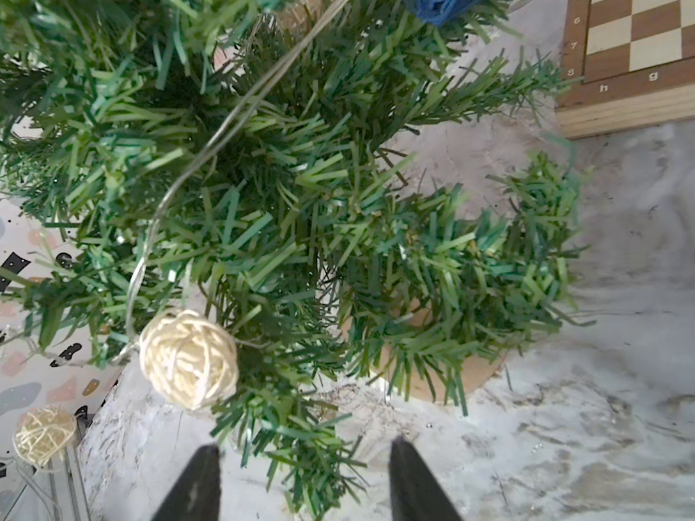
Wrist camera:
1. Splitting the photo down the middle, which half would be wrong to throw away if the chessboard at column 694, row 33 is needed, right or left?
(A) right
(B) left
(A) right
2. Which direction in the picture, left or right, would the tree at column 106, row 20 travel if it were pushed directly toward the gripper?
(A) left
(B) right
(B) right
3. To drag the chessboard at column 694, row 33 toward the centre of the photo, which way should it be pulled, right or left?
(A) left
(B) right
(A) left
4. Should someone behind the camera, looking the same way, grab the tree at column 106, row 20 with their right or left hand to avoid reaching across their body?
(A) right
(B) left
(B) left
